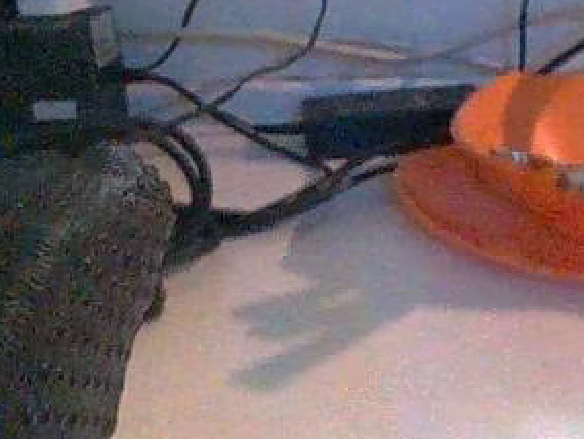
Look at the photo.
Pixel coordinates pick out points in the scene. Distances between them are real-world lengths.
Straight-line distance, the spot at pixel (541, 290) to the spot at pixel (205, 353)? Reply in plain English. -> I'd say 0.16m.
Depth reading at the spot at pixel (308, 62)? Reply in plain English. -> Looks like 0.60m.
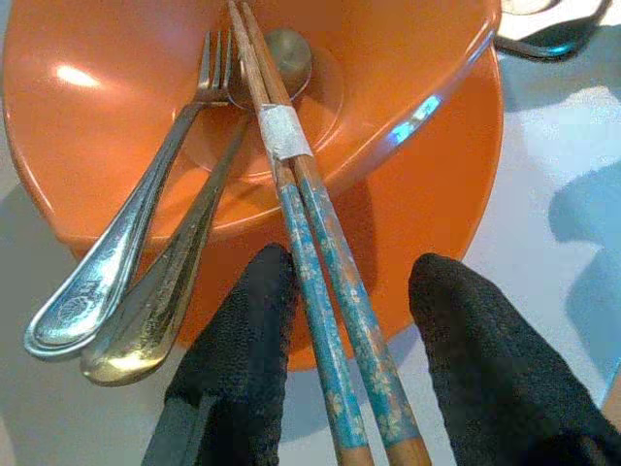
Straight-line distance, the spot at pixel (237, 15) to the spot at pixel (521, 249)? Reply in plain English. -> I'd say 0.16m.
Depth reading at the spot at pixel (521, 249)? Reply in plain English. -> Looks like 0.16m.
